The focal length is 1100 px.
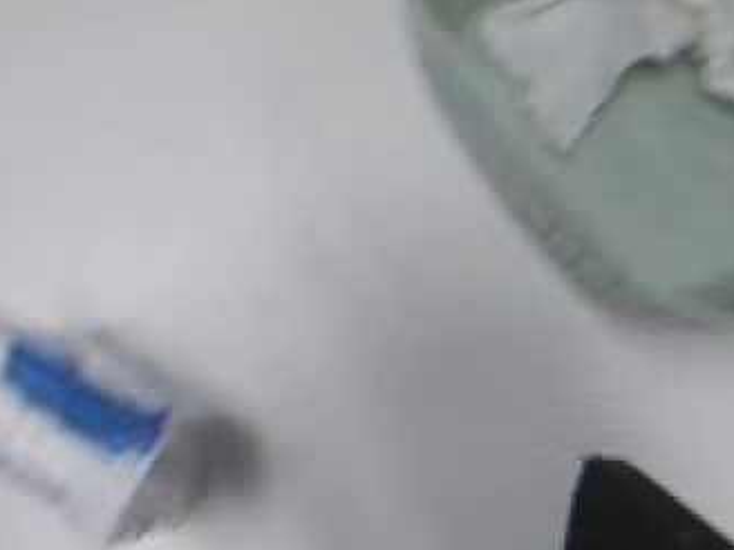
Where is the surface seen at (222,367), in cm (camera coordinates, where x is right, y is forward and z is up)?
(-4.8, 36.3, -3.1)

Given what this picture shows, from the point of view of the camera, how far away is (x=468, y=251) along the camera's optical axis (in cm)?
37.5

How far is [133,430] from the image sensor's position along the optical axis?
0.253 metres

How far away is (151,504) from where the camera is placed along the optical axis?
0.952ft

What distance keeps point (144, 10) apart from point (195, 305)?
0.363 ft

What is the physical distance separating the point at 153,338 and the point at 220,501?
5.8 centimetres

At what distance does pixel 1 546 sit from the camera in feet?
1.142

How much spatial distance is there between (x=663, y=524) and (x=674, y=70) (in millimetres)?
313

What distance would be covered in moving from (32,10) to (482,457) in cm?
22.2

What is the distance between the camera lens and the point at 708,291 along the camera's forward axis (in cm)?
37.7

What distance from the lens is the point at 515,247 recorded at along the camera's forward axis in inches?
14.80

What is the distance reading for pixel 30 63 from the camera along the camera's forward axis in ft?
1.255

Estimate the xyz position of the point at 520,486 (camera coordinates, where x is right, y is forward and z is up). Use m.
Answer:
(0.048, 0.360, -0.067)

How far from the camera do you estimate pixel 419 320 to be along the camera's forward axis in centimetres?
37.0

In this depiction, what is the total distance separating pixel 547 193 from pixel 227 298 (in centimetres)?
12.0

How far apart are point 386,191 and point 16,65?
0.139 m

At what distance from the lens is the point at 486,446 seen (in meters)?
0.362

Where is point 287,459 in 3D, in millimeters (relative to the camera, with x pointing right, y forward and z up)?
(-26, 358, -60)
